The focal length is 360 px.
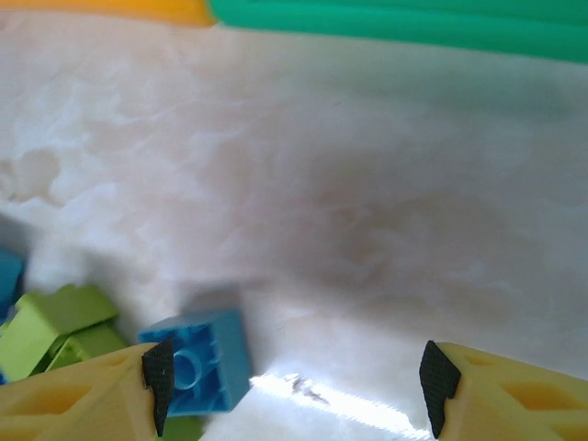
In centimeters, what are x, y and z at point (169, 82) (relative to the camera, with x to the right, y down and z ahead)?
(-5.3, -6.0, 15.2)

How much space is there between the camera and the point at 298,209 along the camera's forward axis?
0.451 ft

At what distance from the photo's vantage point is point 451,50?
122mm

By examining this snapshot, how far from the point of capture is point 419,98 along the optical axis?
0.12m

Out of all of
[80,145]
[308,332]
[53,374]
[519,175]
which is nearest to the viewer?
[53,374]

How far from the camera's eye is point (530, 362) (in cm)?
11.7

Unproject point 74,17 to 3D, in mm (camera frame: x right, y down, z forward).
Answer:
(-101, -95, 165)

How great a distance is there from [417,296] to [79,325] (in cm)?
13.0

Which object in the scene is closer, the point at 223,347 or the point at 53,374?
the point at 53,374

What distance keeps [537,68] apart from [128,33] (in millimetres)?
161

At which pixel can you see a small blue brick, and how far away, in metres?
(207, 354), 0.130 metres

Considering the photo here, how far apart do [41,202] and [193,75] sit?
0.10 meters

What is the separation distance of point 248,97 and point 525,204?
10.6 cm

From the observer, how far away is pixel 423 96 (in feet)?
0.41

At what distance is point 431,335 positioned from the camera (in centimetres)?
12.5

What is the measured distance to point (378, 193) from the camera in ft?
0.42

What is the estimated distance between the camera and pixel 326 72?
0.13m

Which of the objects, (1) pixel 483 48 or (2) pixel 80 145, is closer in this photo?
(1) pixel 483 48
